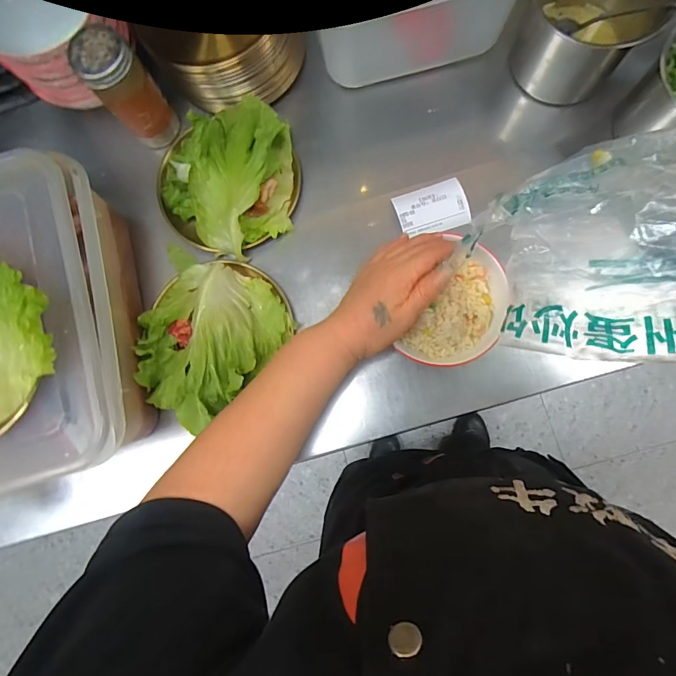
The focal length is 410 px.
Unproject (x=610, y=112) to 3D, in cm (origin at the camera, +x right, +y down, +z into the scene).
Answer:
(31.1, -25.7, 46.9)

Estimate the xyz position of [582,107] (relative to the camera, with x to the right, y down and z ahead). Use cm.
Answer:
(29.1, -27.5, 48.9)

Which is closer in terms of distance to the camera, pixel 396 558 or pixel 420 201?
pixel 396 558

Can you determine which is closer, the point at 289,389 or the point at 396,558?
the point at 396,558

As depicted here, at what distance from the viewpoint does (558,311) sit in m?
0.249

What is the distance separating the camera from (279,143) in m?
0.479

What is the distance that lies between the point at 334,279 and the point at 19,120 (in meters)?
0.457

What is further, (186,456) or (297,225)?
(297,225)

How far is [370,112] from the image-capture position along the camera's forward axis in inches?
21.68

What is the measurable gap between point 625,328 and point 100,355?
1.307ft

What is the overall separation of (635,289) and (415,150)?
0.409 meters

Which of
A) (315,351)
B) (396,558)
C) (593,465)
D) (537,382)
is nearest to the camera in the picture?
(396,558)

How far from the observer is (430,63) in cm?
49.5

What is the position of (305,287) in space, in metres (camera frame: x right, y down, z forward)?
(-0.037, -0.057, 0.469)

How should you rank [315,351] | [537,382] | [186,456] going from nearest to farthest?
1. [186,456]
2. [315,351]
3. [537,382]

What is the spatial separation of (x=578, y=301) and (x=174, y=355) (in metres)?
0.376

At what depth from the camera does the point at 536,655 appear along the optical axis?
151 mm

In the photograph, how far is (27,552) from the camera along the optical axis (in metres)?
1.224

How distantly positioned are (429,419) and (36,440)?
373 mm

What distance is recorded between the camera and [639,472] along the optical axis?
1182 mm

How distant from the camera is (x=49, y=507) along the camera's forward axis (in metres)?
0.475

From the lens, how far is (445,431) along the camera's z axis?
3.992 ft

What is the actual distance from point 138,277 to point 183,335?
0.106 m
